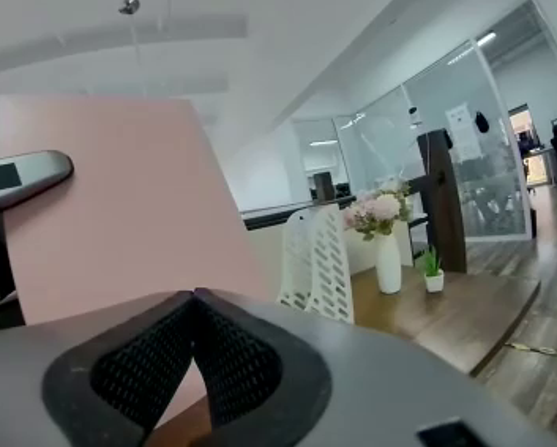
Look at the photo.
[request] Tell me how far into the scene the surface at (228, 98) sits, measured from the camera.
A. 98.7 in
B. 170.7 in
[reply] B
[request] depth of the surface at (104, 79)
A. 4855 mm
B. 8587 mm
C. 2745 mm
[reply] C
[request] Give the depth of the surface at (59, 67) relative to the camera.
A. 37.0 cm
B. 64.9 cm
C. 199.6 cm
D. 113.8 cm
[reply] C
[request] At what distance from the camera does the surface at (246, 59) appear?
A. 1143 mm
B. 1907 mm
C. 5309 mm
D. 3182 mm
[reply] D
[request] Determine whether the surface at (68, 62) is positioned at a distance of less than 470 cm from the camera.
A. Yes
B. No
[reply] A
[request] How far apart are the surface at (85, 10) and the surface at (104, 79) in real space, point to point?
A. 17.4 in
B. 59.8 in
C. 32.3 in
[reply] B
